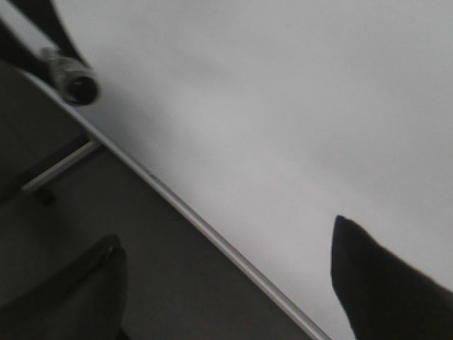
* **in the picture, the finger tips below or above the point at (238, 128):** Below
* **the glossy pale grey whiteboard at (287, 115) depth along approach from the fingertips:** 24 cm
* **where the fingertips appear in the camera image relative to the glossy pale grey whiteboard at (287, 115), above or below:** Below
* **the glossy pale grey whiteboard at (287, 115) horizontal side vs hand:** Right
